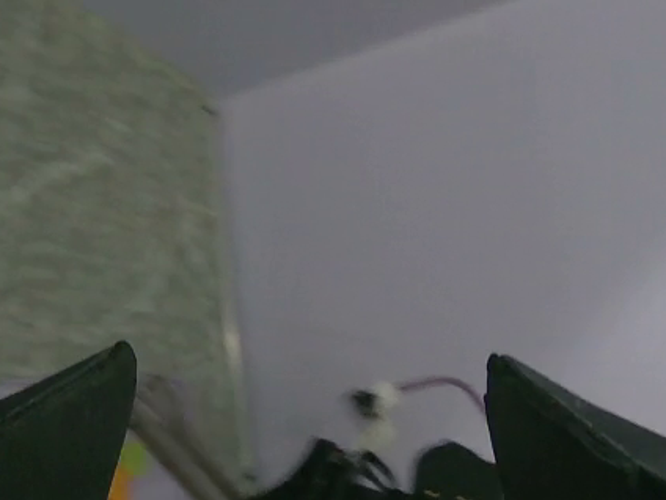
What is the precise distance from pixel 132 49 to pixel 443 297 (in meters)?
0.561

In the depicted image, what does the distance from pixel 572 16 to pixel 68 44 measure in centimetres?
66.2

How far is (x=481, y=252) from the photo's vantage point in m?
0.867

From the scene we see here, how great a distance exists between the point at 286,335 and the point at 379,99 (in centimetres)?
39.6

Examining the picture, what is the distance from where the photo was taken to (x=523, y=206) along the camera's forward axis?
2.795 feet

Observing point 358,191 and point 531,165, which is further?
point 358,191

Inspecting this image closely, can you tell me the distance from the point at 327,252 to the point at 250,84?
32.1 cm

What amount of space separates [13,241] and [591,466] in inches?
25.52

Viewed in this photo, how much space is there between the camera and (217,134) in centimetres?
105.0

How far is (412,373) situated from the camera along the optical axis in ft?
2.896

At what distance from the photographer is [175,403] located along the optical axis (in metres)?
0.791

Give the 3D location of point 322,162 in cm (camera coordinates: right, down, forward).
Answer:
(-1.6, -13.8, 99.4)

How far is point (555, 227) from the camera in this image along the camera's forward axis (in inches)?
32.72

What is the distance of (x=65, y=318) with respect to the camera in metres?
0.661

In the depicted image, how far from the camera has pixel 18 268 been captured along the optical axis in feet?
2.038

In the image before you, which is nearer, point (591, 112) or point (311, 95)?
point (591, 112)

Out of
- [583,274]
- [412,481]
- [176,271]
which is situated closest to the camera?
[412,481]

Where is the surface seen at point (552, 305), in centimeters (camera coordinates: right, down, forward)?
(29.3, 7.5, 81.9)

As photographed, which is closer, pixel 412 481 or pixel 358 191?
pixel 412 481

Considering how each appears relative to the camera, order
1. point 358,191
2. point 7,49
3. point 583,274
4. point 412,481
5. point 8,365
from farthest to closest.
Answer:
point 358,191, point 583,274, point 7,49, point 8,365, point 412,481

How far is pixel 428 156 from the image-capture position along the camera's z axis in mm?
921

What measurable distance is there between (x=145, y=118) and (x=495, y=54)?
50.6cm

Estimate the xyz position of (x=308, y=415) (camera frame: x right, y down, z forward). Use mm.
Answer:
(-38, 257, 938)
